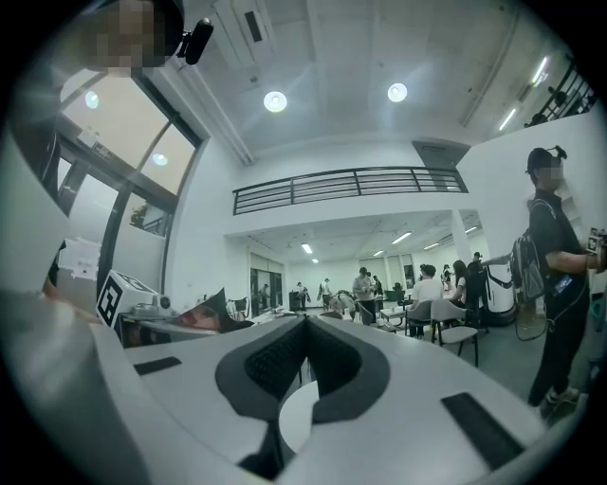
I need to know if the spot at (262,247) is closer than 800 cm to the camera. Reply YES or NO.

YES

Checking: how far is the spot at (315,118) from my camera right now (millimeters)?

3172 mm

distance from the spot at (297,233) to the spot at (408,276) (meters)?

5.858 m

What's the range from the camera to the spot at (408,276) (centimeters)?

603.3 cm

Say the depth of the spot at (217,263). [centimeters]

298.6 cm

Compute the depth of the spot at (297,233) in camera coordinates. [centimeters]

427.2 cm

